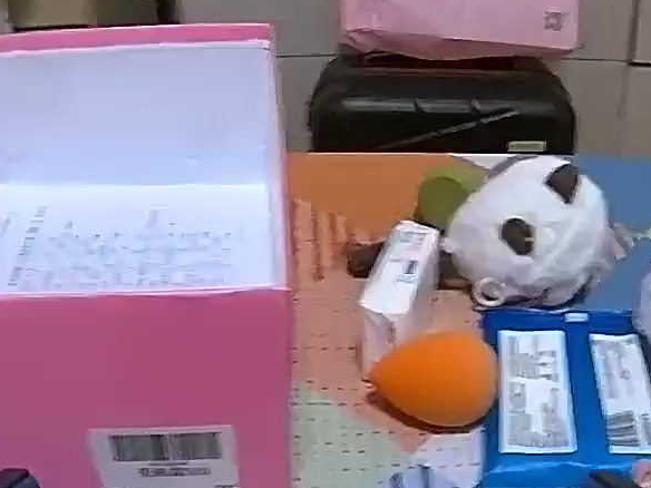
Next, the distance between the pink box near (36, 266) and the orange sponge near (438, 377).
243 mm
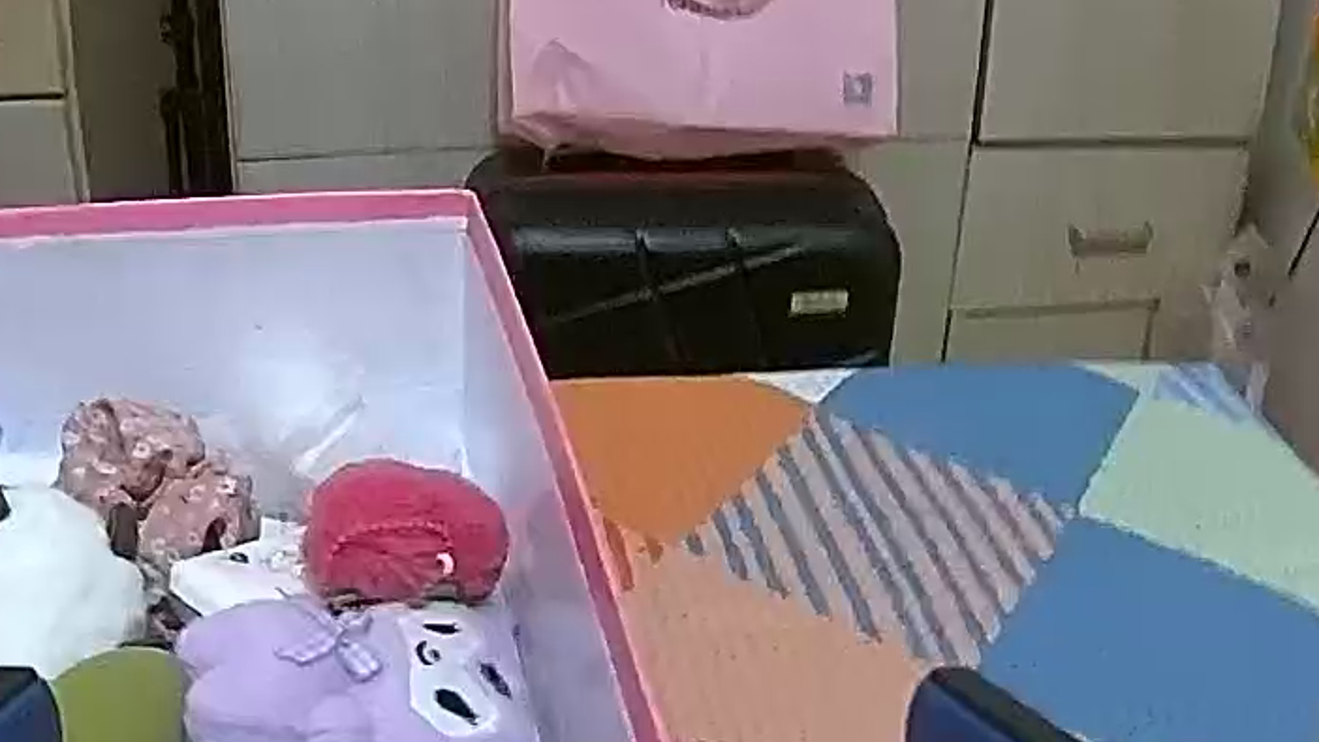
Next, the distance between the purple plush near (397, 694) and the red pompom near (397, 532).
51 mm
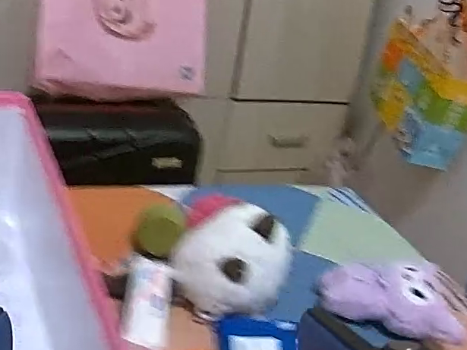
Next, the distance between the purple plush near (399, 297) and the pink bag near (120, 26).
783 mm
